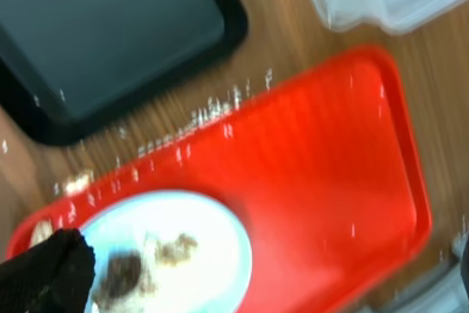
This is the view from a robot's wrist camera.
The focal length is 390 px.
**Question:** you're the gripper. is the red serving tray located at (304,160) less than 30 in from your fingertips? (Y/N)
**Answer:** Y

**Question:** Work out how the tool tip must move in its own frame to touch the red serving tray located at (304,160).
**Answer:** right: 1.2 in, down: 6.2 in, forward: 11.0 in

